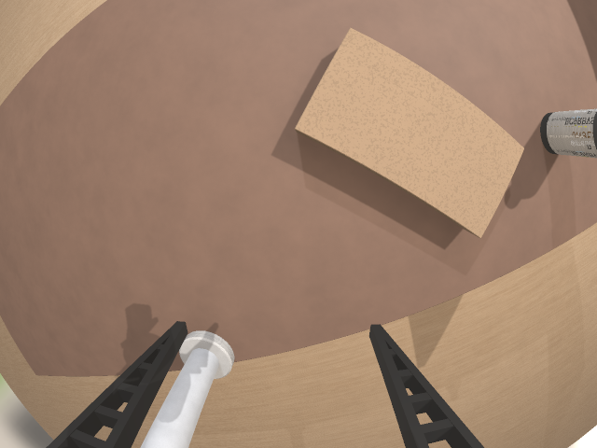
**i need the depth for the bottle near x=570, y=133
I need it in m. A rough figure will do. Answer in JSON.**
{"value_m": 0.24}

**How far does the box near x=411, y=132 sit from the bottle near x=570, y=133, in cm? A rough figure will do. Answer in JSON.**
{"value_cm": 25}

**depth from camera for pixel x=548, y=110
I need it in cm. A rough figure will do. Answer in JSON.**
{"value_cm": 30}

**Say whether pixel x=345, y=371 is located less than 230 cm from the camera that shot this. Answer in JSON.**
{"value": true}

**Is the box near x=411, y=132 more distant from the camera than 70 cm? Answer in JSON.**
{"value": false}

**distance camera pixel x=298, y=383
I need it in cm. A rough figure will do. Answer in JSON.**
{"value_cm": 135}

